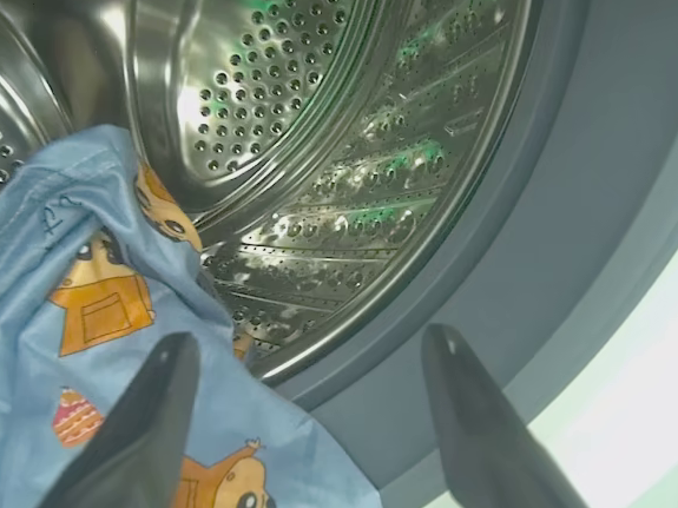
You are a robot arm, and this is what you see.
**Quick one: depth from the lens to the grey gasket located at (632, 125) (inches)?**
6.3 in

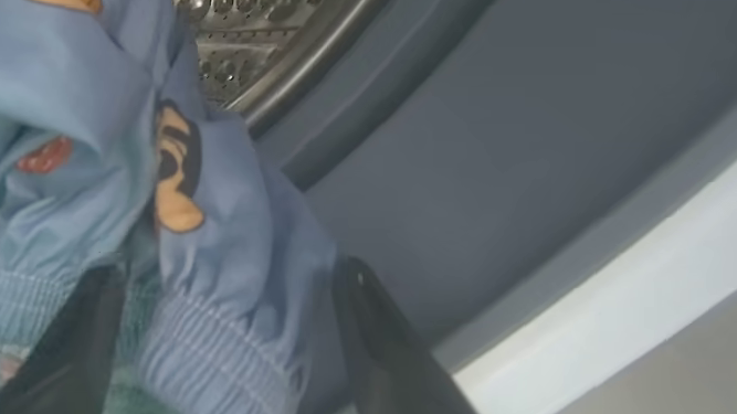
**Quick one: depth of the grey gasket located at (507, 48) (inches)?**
4.6 in

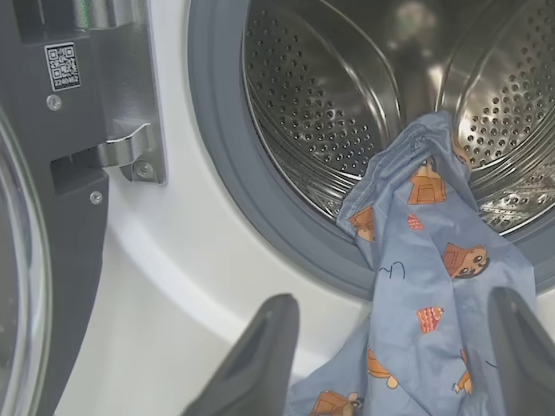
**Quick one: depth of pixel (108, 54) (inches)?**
12.0 in

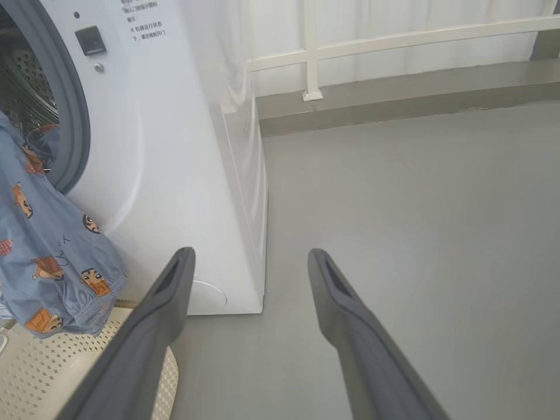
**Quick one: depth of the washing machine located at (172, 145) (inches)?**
11.6 in

